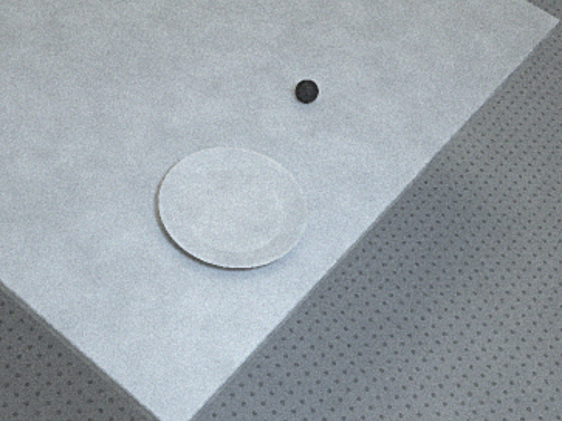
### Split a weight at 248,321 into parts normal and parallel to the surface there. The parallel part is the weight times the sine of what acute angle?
About 0°

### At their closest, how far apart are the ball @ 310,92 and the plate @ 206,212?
About 14 centimeters

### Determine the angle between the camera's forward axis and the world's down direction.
About 38°

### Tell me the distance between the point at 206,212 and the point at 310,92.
About 29 centimeters

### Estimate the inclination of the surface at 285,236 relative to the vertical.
About 68°

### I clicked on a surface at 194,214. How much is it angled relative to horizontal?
About 0°

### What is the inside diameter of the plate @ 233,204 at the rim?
About 22 centimeters

